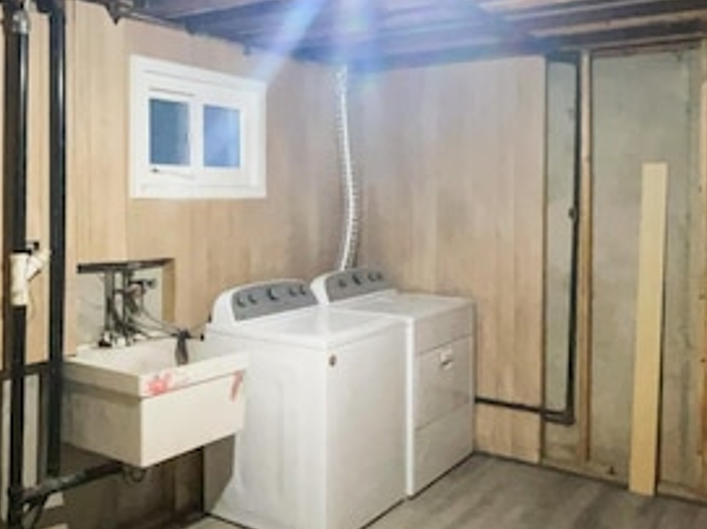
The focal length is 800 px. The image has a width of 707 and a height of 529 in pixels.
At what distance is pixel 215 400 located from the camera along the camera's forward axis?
2935 mm

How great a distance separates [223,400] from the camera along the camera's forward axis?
9.74 feet

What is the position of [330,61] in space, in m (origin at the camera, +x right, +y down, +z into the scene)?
(-0.13, -1.07, 4.36)

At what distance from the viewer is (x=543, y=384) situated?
4167mm

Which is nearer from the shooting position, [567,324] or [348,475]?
[348,475]

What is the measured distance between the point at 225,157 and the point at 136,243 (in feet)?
2.33

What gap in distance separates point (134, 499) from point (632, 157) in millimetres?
2788

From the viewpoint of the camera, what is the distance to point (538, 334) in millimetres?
4149

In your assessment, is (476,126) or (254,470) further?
(476,126)

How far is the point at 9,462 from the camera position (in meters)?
2.76

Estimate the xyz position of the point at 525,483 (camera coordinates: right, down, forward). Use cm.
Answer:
(85, 109, 395)

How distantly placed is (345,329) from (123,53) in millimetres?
1404

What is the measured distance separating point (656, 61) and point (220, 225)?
216 cm

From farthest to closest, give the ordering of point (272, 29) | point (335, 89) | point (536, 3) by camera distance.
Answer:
point (335, 89) > point (272, 29) > point (536, 3)

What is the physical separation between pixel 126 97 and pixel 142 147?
0.20m

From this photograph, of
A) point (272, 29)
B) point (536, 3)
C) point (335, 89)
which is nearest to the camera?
point (536, 3)

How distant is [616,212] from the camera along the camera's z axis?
157 inches

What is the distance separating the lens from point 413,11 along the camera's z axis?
10.8ft

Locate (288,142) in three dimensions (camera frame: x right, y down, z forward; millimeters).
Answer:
(-333, -605, 4088)

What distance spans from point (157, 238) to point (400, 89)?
1.79m

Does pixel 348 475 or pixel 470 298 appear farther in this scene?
pixel 470 298

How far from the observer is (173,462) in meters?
3.51

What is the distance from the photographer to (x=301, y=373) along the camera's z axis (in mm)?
3157
